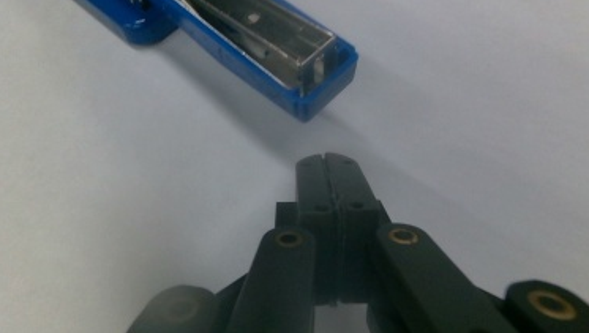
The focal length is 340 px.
Question: Would you say the staple channel @ 307,68 is behind point 237,144, depth-wise, from the camera's view? Reply YES or NO.
Answer: NO

Question: Q: distance between the staple channel @ 307,68 and point 585,172?
Answer: approximately 4.0 in

Question: Point 251,11: more than 7 in from the lens or not? Reply YES or NO.
Answer: NO

Question: Tell me how far into the scene point 585,172 sits, measured from the camera.
Answer: approximately 4.5 in

Question: What's the as-the-crow-flies distance from point 490,67 to point 550,14?
Answer: approximately 1.5 in

Question: Can you tell if point 397,322 is closer to the camera than point 550,14? Reply YES or NO.
Answer: YES

